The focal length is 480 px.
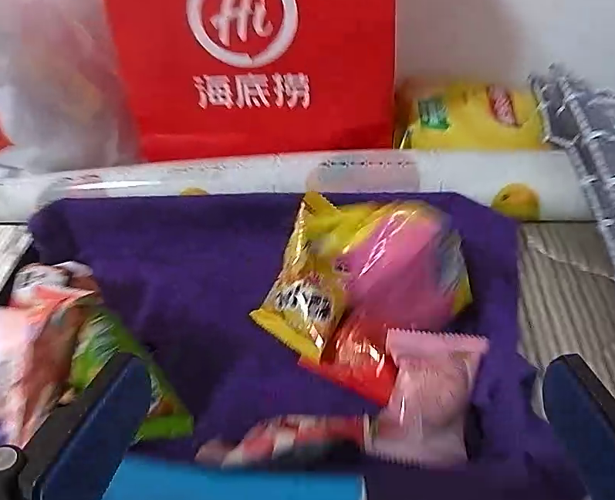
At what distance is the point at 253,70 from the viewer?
1.138 ft

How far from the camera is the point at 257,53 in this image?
0.336m

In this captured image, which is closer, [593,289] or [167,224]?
[593,289]

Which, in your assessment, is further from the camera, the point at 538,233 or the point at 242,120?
the point at 242,120

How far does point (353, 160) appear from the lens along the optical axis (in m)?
0.349

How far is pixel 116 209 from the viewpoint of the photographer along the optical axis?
357 millimetres

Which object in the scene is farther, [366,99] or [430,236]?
[366,99]

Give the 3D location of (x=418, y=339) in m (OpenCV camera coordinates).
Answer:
(0.059, 0.048, 0.246)

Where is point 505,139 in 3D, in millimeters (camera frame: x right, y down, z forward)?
(170, -95, 378)

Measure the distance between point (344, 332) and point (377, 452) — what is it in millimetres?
68

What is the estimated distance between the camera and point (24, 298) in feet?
0.823

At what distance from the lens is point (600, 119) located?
30.3 cm

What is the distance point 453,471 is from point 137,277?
253mm

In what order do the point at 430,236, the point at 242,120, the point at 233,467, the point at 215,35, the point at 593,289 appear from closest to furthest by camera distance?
the point at 233,467 < the point at 430,236 < the point at 593,289 < the point at 215,35 < the point at 242,120

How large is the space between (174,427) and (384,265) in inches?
5.69

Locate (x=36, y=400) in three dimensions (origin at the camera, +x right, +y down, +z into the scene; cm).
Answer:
(-13.7, 7.6, 20.3)

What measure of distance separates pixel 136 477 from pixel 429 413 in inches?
5.60

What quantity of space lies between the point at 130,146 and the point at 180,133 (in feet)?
0.250

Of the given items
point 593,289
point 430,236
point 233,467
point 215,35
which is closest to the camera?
point 233,467

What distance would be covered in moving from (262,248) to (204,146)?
0.117 m

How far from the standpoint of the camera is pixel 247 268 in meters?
0.335

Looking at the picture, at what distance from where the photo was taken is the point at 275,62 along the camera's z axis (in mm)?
340

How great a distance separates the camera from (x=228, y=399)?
258mm
